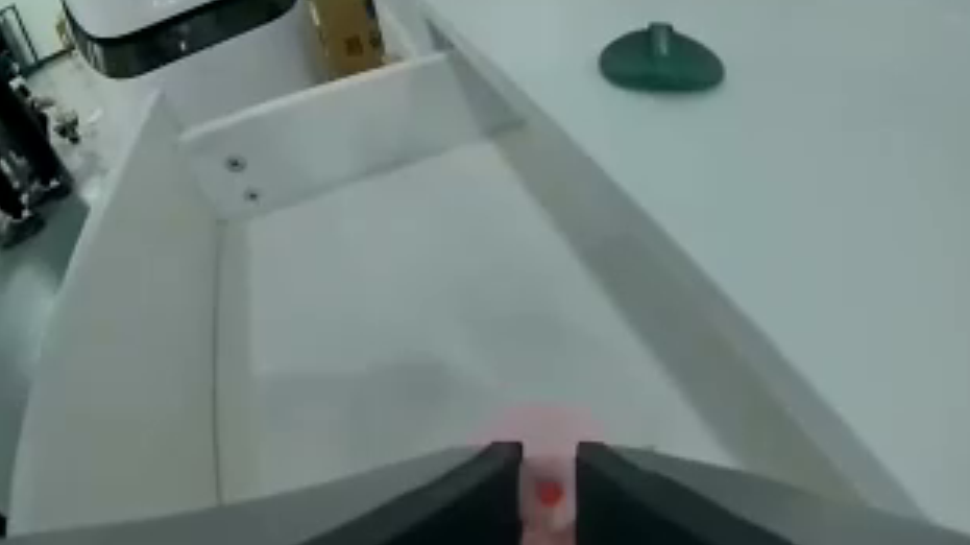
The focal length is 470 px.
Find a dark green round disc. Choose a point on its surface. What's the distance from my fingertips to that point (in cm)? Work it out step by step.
Where the fingertips would meet: pixel (517, 431), depth ≈ 10.7 cm
Dark green round disc: pixel (649, 57), depth ≈ 19.2 cm
Forward = object depth − fingertip depth = 19.2 − 10.7 = 8.5 cm
Right of the fingertips ≈ 5.1 cm
Down from the fingertips ≈ -11.8 cm
Straight-line distance = √(forward² + right² + down²) = √(8.5² + 5.1² + (-11.8)²) = 15.4 cm
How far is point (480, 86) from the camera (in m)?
0.377
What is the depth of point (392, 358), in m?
0.248
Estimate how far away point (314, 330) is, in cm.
26.4
